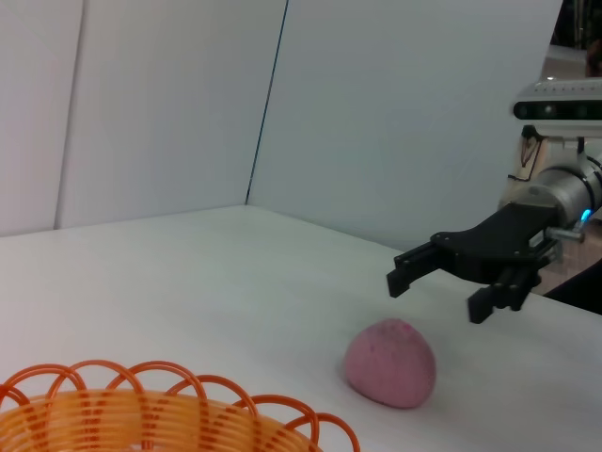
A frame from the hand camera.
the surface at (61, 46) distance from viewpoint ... 52 cm
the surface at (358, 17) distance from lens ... 78 cm
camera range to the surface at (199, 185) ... 76 cm
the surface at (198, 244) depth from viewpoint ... 63 cm
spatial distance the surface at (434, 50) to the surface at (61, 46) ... 46 cm
